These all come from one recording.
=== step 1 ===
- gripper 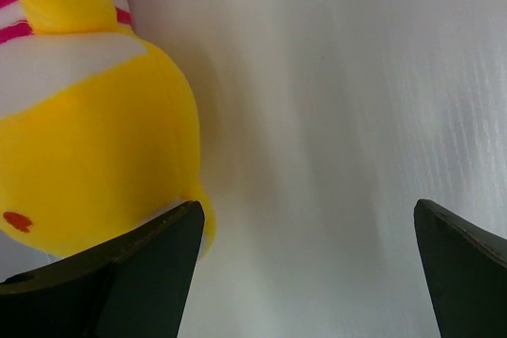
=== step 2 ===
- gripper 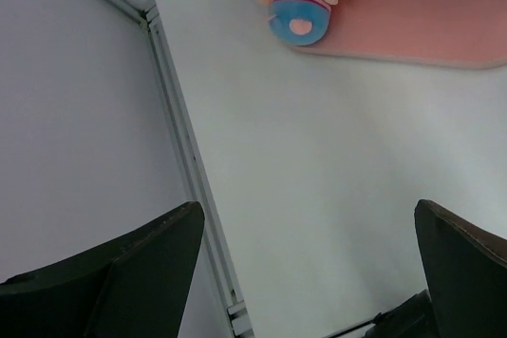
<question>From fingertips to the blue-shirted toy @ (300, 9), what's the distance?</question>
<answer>38.9cm</answer>
